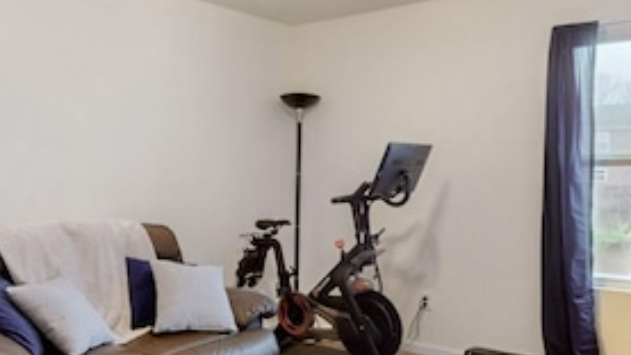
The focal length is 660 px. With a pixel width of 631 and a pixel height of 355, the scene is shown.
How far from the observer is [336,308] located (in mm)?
4219

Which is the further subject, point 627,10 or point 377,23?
point 377,23

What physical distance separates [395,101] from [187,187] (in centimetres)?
164

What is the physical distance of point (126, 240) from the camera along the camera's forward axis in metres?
3.62

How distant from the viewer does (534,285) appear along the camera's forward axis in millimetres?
4357

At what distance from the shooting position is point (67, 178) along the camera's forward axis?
3.70 metres

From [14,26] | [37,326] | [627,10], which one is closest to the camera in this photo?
[37,326]

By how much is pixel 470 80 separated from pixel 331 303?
1.77 m

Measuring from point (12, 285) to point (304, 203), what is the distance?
111 inches

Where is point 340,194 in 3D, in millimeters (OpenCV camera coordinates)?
(170, 134, 5239)

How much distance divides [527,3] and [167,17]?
7.63ft

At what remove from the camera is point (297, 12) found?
16.6 ft

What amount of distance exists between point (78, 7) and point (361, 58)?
2187 millimetres

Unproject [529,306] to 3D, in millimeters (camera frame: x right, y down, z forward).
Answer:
(1319, 812, 4369)

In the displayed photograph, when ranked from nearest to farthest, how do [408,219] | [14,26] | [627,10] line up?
[14,26] → [627,10] → [408,219]

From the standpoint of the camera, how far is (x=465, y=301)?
4.61m

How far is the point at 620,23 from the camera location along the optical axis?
412 centimetres

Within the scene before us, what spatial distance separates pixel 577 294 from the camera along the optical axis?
4.07m

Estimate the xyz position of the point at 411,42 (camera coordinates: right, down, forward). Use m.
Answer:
(0.66, -0.97, 4.86)

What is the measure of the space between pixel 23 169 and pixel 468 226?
2879 mm

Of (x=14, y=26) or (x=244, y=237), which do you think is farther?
(x=244, y=237)

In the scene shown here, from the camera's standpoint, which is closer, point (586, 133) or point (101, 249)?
point (101, 249)

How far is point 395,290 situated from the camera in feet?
16.1
